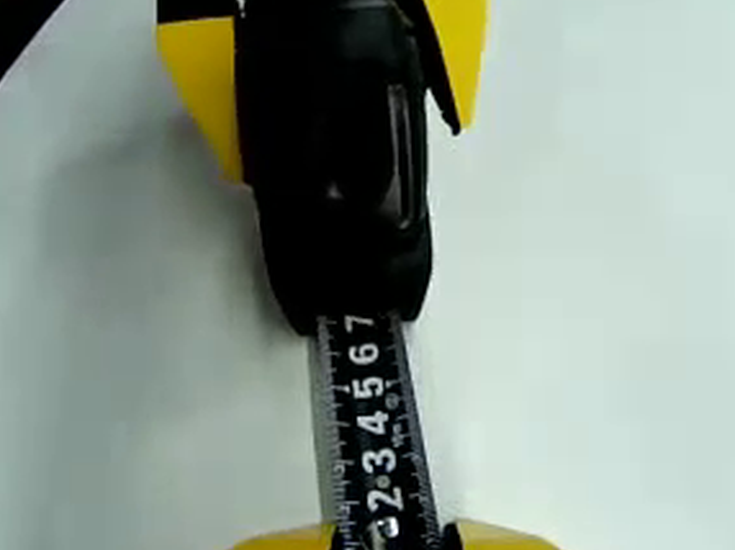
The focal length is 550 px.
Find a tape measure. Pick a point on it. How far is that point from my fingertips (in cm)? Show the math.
Where the fingertips would meet: at (394, 519), depth ~ 12.5 cm
Tape measure: at (371, 438), depth ~ 12.6 cm
Forward = object depth - fingertip depth = 12.6 - 12.5 = 0.1 cm
Right of the fingertips ~ -0.6 cm
Down from the fingertips ~ -2.2 cm
Total distance = sqrt(forward**2 + right**2 + down**2) = sqrt(0.1**2 + (-0.6)**2 + (-2.2)**2) = 2.3 cm
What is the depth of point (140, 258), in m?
0.180
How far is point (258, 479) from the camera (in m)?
0.134
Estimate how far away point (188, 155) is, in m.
0.212
